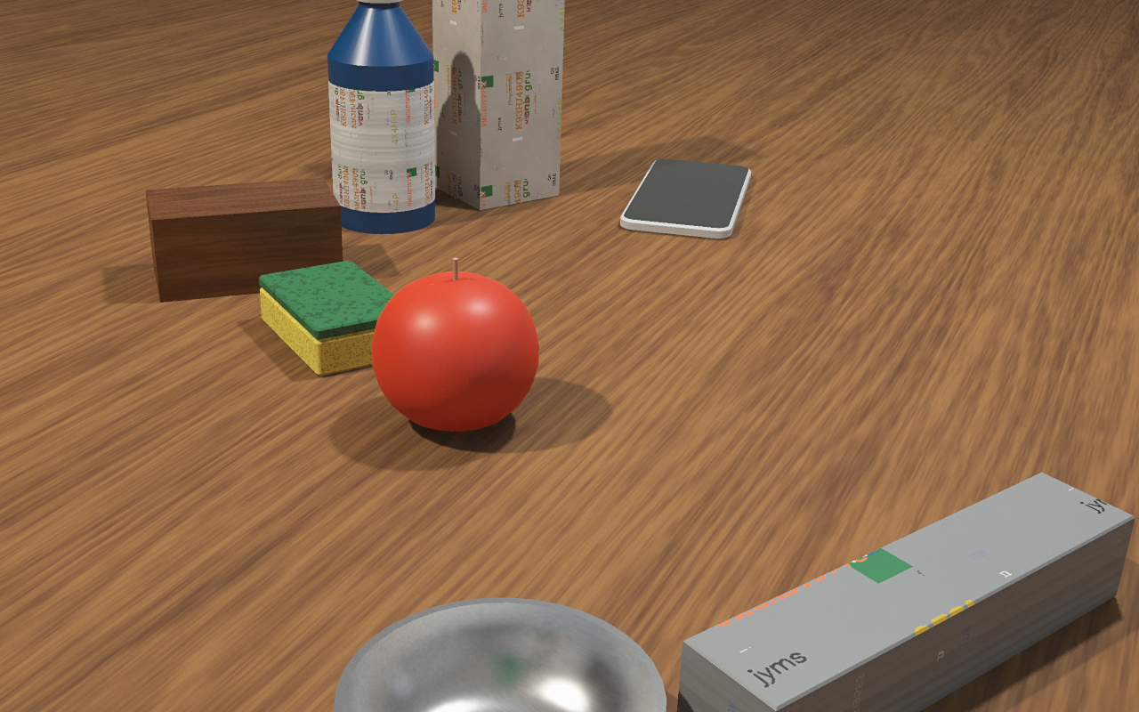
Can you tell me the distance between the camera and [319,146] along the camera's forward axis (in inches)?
41.58

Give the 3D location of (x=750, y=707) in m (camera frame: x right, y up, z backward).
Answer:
(0.055, -0.106, -0.400)

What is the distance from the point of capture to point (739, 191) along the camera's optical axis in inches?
37.53

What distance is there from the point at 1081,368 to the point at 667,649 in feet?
1.15

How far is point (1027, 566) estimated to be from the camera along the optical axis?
46.4 cm

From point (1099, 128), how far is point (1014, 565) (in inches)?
33.16

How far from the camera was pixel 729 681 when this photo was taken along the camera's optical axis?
1.329 ft

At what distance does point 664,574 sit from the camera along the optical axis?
1.699 feet

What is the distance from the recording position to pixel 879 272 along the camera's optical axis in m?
0.83

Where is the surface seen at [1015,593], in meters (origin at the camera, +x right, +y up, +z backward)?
(0.155, -0.083, -0.459)

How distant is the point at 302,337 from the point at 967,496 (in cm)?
33.4

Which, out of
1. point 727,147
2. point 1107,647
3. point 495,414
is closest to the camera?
point 1107,647

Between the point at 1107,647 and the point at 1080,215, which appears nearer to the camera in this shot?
the point at 1107,647

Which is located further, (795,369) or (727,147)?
(727,147)

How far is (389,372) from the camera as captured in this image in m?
0.59

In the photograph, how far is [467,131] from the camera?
910 millimetres
